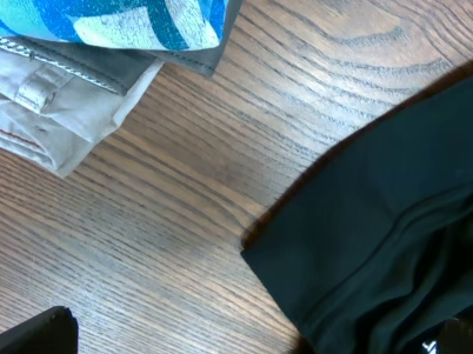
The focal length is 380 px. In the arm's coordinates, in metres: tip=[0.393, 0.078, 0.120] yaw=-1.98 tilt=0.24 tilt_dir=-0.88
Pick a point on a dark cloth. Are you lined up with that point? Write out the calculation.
Dark cloth: at (453, 221)
Where the gripper would land: (234, 200)
Error right in the picture ≈ 0.123 m
Error up in the picture ≈ -0.011 m
Picture right, in the arm's axes = (cos(yaw), sin(yaw)) = (cos(-1.98), sin(-1.98)) = (-0.398, -0.917)
Picture up, in the arm's axes = (-sin(yaw), cos(yaw)) = (0.917, -0.398)
Move = error right * picture right + error up * picture up = 0.123 * (-0.398, -0.917) + (-0.011) * (0.917, -0.398) = (-0.059, -0.108) m
Goal = tip + move = (0.393, 0.078) + (-0.059, -0.108) = (0.334, -0.030) m
Length of the move = sqrt((-0.059)^2 + (-0.108)^2) = 0.123 m
Lined up (within 0.02 m)? 0.123 >= 0.02, so no
